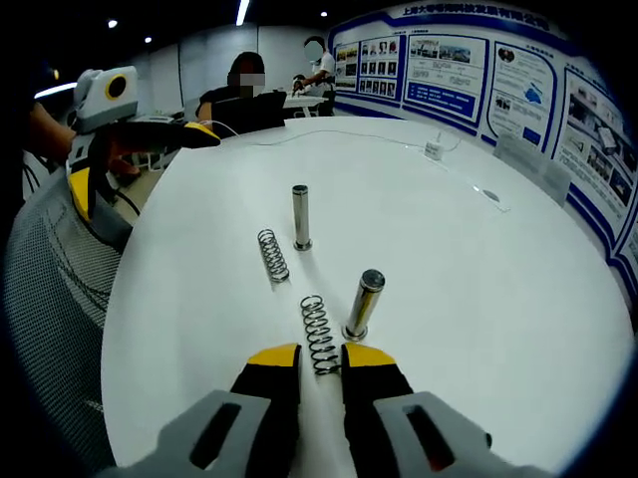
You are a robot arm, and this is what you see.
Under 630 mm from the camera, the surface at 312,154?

yes

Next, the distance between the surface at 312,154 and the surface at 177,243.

28.2 cm

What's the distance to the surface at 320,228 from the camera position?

20.7 cm

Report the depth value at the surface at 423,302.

14.6 cm

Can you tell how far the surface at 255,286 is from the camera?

15.5 cm

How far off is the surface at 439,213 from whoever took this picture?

23.8 cm

